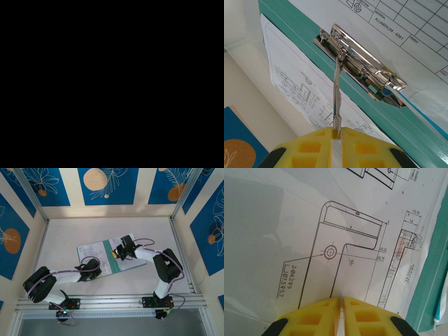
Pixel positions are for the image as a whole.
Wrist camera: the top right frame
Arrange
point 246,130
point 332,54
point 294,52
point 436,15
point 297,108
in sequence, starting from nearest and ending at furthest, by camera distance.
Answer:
point 436,15
point 332,54
point 294,52
point 297,108
point 246,130

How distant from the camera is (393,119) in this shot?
12.9cm

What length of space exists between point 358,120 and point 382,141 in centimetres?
10.5

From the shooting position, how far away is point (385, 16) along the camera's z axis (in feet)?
0.269

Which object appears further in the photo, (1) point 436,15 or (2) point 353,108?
(2) point 353,108

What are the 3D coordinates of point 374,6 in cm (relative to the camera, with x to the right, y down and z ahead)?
(2.4, -4.7, 8.3)

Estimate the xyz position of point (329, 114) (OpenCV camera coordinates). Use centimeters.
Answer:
(-1.0, 5.1, 22.8)

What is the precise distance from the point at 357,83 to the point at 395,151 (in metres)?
0.080

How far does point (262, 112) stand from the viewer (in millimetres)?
633

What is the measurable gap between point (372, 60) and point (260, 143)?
66.7cm

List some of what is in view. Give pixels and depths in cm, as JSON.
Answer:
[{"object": "teal cover", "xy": [406, 129], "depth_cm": 12.6}]

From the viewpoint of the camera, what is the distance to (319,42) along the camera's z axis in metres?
0.138

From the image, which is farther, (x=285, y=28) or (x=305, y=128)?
(x=305, y=128)

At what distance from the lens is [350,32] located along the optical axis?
0.345ft

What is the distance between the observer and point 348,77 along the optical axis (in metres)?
0.139

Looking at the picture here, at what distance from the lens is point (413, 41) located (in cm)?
8.0

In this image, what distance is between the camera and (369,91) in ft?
0.426

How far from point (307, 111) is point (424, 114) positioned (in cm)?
23.8
